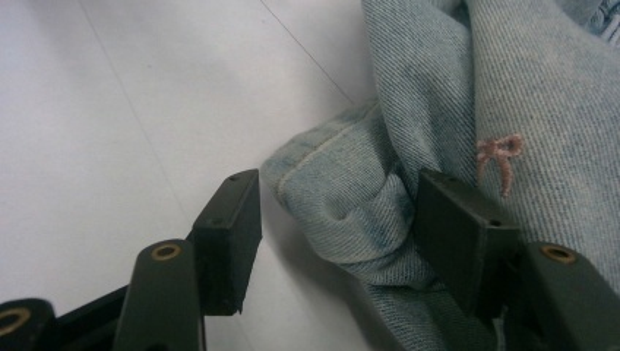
<question>What is the true 3D distance from pixel <174, 223> to pixel <54, 174>?
A. 8.7 centimetres
B. 5.5 centimetres</question>
<answer>B</answer>
<question>For pixel <15, 136> and pixel <557, 192>, which is farther from the camera?
A. pixel <557, 192>
B. pixel <15, 136></question>
<answer>B</answer>
<question>whether pixel <174, 223> is farther from the viewer than pixel <129, 19>
A. No
B. Yes</question>
<answer>A</answer>
<question>Measure how far pixel <59, 152> and pixel <557, 192> are from each other.
A. 2.5 centimetres
B. 17.9 centimetres
C. 4.8 centimetres
D. 9.2 centimetres</question>
<answer>B</answer>
<question>How far is pixel <54, 174> from me, looking through this camera?
A. 23.9 centimetres
B. 12.9 centimetres</question>
<answer>B</answer>
<question>I'd like to know the distance between pixel <129, 19> and pixel <15, 136>.
A. 18.1 centimetres
B. 8.4 centimetres</question>
<answer>B</answer>
<question>What distance is pixel <337, 141> from the camera at?
A. 6.8 centimetres
B. 20.0 centimetres
C. 11.6 centimetres</question>
<answer>C</answer>
